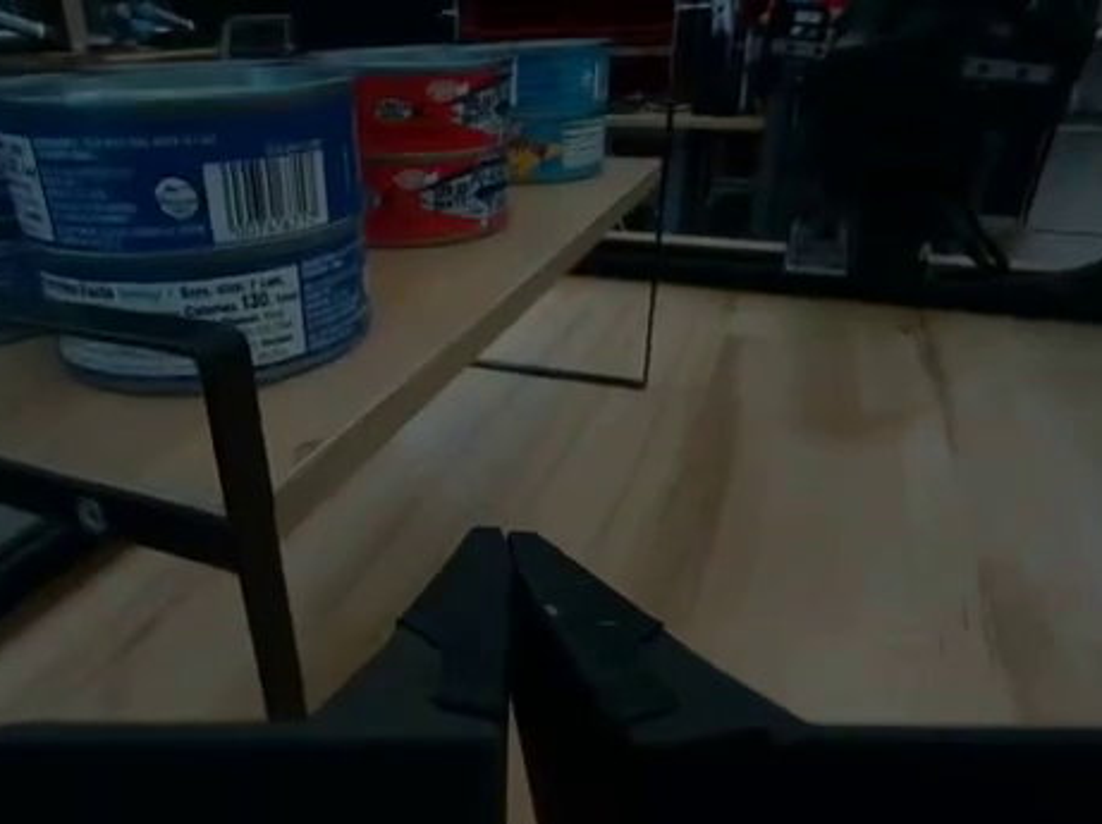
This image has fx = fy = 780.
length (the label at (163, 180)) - 75 mm.
